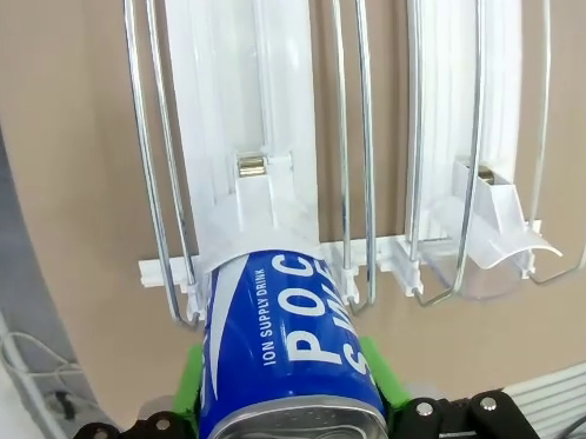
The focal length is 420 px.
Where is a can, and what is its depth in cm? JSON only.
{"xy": [293, 425], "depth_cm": 9.6}
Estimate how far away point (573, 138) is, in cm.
21.4
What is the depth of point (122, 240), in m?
0.225
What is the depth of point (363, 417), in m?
0.096
